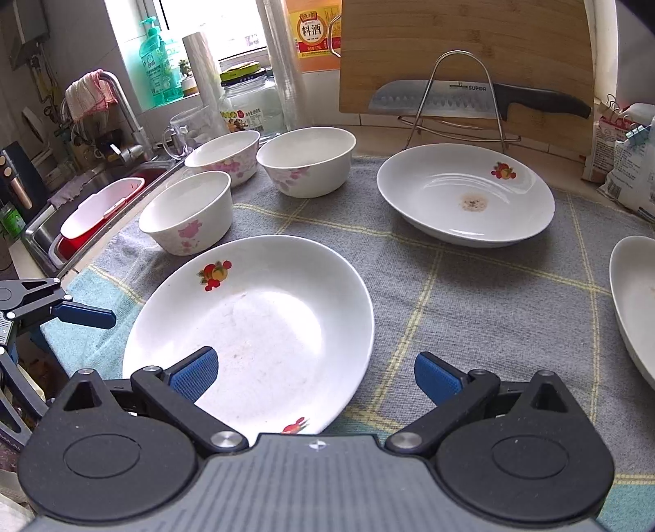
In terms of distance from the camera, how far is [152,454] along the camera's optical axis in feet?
0.147

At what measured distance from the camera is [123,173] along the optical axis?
0.629m

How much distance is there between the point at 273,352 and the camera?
20.0 centimetres

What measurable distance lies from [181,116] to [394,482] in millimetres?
618

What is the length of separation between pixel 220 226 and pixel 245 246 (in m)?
0.057

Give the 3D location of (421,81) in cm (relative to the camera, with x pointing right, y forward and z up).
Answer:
(13.0, 30.4, 24.6)

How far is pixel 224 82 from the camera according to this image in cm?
42.0

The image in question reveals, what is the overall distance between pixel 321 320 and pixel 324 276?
0.031 m

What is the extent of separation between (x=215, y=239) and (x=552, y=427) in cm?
29.6

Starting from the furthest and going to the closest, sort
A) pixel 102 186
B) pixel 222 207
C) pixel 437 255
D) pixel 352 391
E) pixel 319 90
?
1. pixel 102 186
2. pixel 319 90
3. pixel 222 207
4. pixel 437 255
5. pixel 352 391

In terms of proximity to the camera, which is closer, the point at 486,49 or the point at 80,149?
the point at 486,49

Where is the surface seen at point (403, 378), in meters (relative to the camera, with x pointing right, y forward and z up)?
(0.053, 0.176, -0.062)

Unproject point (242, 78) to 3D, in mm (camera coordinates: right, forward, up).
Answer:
(-121, 408, 326)

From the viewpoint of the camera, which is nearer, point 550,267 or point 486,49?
point 550,267

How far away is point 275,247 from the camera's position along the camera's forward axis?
242mm

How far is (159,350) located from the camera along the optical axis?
0.674 feet

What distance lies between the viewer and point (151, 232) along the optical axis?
0.252 meters

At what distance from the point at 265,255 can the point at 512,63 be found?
36.9cm

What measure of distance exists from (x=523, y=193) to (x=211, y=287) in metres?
0.317

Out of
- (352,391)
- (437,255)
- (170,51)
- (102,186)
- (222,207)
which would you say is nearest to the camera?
(352,391)

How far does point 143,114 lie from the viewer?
2.356ft

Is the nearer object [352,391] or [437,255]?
[352,391]

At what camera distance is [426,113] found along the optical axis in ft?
1.075
